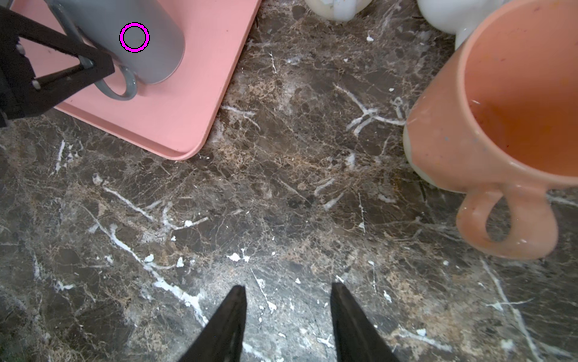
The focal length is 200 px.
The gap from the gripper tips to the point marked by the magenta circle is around 25.4 centimetres.
